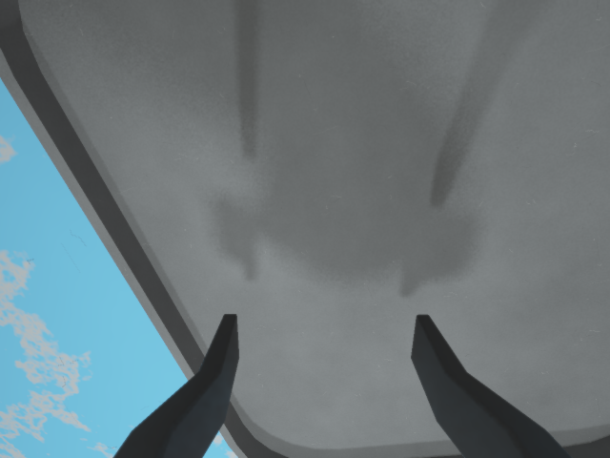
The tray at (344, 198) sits 5.3 centimeters from the gripper's fingertips.
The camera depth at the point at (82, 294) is 20.0 centimeters.
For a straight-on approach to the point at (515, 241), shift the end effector 7.6 centimeters to the right and 2.8 centimeters up.
